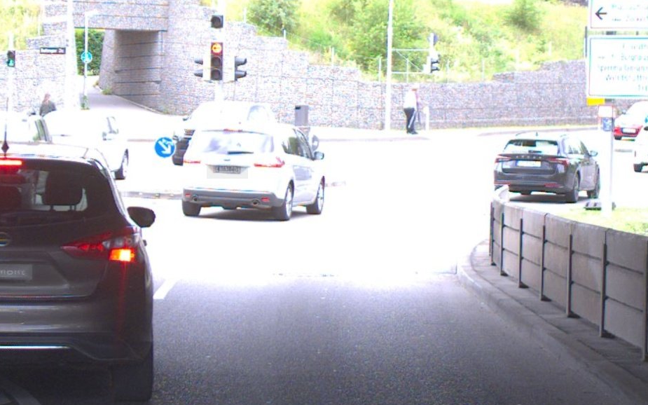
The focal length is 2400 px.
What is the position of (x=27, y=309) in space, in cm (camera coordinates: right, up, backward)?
(-159, -57, -1283)

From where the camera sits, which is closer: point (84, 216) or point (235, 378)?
point (84, 216)

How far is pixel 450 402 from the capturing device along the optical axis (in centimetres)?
1475

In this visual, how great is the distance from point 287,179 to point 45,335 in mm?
26976

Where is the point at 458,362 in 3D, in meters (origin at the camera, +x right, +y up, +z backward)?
(0.97, -1.15, -17.39)

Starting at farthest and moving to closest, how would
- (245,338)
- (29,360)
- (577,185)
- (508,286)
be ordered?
(577,185), (508,286), (245,338), (29,360)

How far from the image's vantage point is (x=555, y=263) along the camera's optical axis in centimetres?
2337

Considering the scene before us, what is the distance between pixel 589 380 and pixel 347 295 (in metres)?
8.88

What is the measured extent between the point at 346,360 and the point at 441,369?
1.03 metres

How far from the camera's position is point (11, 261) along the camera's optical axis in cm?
1294

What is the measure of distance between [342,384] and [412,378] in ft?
2.13

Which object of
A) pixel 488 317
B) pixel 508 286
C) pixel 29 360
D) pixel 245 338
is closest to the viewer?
pixel 29 360

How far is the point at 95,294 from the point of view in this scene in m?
13.0

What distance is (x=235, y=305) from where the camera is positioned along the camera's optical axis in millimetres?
22958

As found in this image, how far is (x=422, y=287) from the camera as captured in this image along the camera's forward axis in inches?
1051

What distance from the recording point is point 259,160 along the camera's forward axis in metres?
39.7

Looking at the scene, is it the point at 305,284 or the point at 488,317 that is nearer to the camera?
the point at 488,317

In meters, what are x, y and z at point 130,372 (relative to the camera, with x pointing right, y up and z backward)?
(-1.05, -0.91, -12.99)

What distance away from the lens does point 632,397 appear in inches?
580

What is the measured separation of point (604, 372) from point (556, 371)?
2.76ft

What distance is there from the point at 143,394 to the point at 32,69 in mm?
64677

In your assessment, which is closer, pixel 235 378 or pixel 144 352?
pixel 144 352

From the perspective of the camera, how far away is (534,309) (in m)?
21.8
